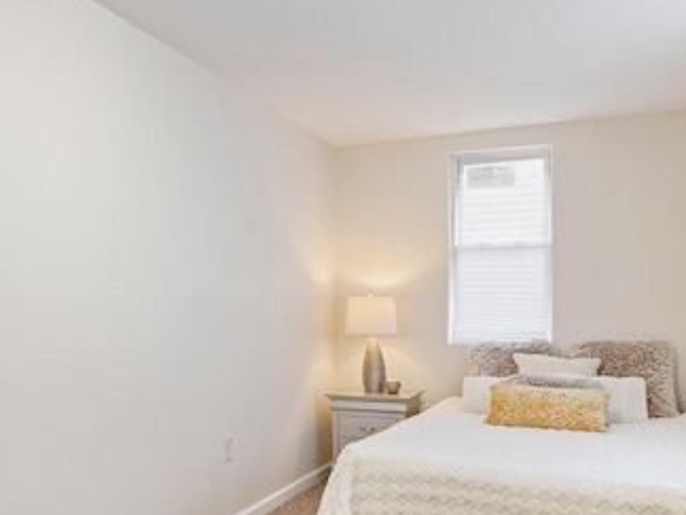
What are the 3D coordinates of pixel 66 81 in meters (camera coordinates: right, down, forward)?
(-0.96, -0.61, 2.55)

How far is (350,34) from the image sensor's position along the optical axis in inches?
122

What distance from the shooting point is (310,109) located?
4.19m

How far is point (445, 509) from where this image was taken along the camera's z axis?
2.75m

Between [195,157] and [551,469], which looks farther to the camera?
[195,157]

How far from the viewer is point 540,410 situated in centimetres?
362

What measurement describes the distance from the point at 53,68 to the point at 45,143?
0.86 feet

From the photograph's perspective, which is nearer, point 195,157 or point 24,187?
point 24,187

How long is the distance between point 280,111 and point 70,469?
2410 millimetres

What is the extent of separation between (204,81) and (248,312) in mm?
1154

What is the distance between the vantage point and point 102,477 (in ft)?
8.59

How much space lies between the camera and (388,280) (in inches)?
195

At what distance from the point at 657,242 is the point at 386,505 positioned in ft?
8.32

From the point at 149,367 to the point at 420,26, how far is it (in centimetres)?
172

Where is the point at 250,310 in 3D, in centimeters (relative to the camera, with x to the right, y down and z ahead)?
(-48, 28, 382)

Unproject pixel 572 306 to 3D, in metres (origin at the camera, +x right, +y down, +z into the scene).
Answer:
(1.35, 0.30, 4.61)

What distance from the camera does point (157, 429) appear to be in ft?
9.72

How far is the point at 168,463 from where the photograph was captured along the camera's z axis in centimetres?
303

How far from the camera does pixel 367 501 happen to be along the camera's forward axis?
9.35 feet

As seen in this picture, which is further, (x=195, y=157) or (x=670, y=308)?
(x=670, y=308)

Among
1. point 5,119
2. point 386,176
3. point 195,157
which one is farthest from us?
point 386,176

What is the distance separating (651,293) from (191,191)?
9.01ft

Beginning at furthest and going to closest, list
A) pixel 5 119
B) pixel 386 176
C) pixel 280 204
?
pixel 386 176
pixel 280 204
pixel 5 119
